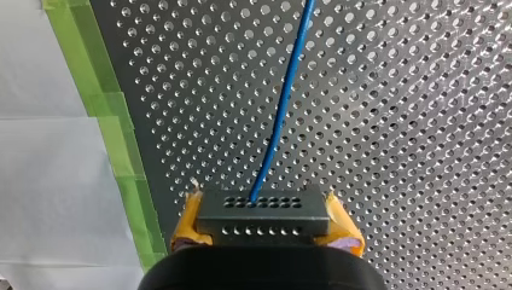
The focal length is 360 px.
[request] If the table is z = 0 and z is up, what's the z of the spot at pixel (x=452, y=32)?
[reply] It's 0.0 centimeters up.
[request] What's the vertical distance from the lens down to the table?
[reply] It's 38.3 centimeters up.
